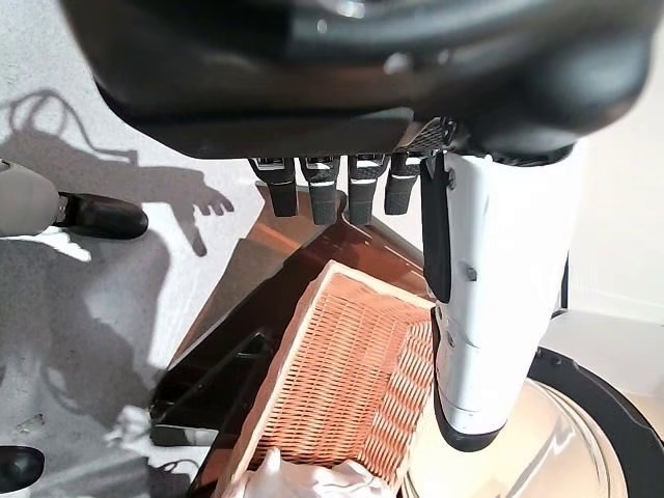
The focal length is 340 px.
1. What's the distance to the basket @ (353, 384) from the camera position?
42.7cm
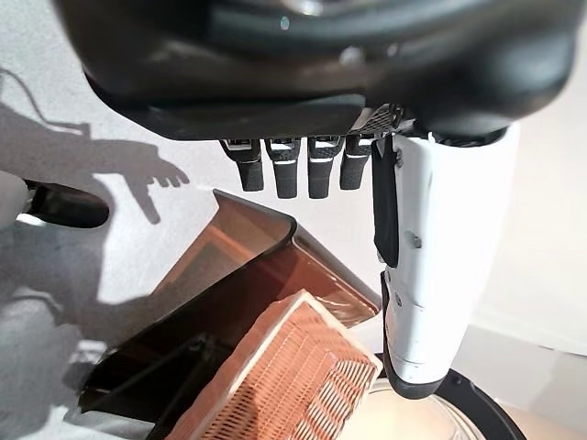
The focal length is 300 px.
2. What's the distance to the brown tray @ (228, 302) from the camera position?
42.7cm
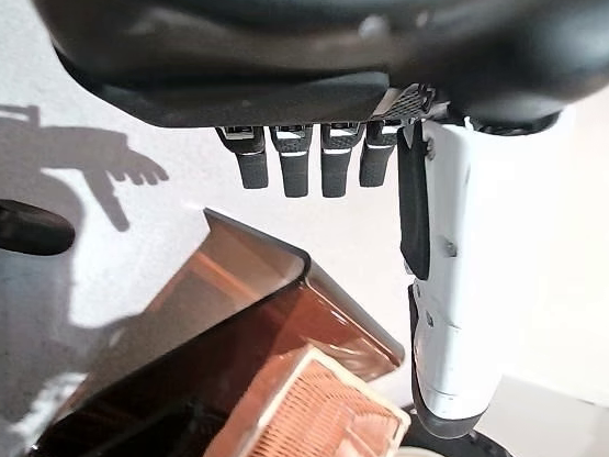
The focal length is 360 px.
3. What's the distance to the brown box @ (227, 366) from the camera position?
42.0cm
